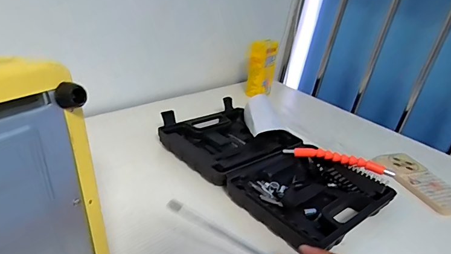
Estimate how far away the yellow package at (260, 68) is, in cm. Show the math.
Edges: (265, 39), (256, 95)
Real size ≈ 13.2 cm
Size in the image = √((265 - 256)² + (95 - 39)²) = 57 px
Focal length ≈ 360 px
Distance = focal length · real size / size in the image = 360 · 13.2 / 57 = 83.4 cm
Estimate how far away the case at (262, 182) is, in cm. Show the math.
Edges: (161, 112), (340, 242)
Real size ≈ 36.0 cm
Size in the image = √((340 - 161)² + (242 - 112)²) = 221 px
Distance = focal length · real size / size in the image = 360 · 36.0 / 221 = 58.6 cm
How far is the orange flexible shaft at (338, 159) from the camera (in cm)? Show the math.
Edges: (283, 150), (395, 173)
Real size ≈ 18.1 cm
Size in the image = √((395 - 283)² + (173 - 150)²) = 114 px
Distance = focal length · real size / size in the image = 360 · 18.1 / 114 = 57.2 cm
